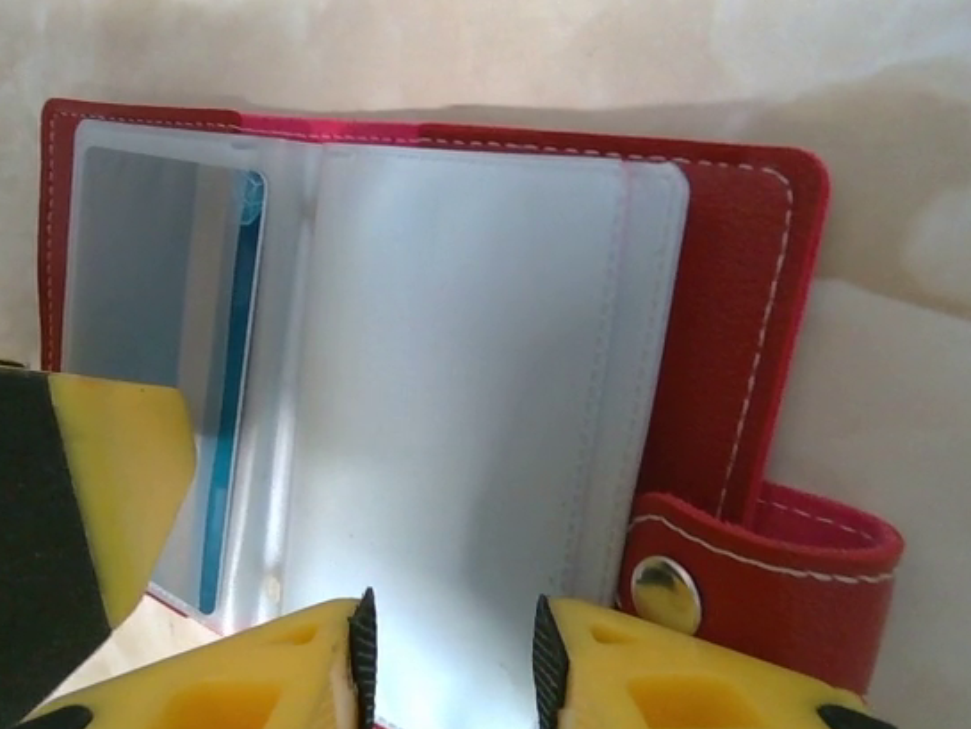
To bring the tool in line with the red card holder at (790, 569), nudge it right.
